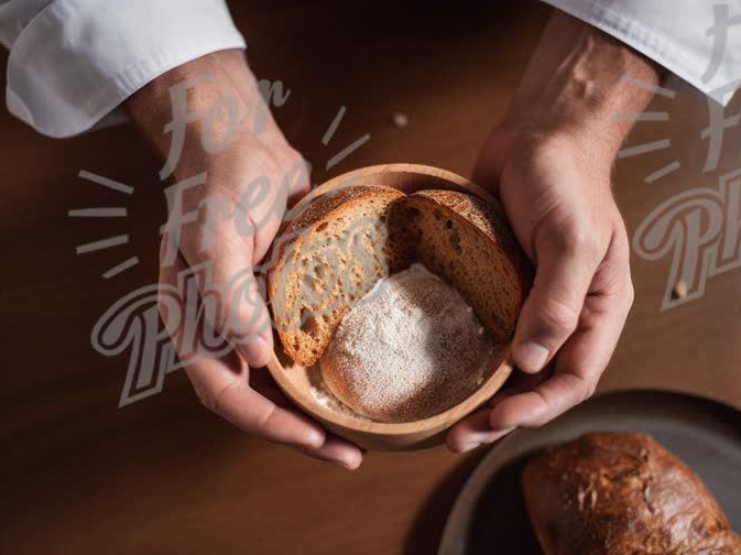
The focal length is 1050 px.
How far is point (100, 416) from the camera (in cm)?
60.9
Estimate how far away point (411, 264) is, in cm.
55.1
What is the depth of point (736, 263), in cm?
62.5
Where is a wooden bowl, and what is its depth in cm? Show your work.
Location: (350, 420)
Edges: (377, 448), (405, 164)
Span in the image = √((405 - 377)² + (448 - 164)²) = 285 px
Real span ≈ 13.5 cm
Distance from the camera = focal length × real span / span in the image = 1050 × 13.5 / 285 = 49.7 cm
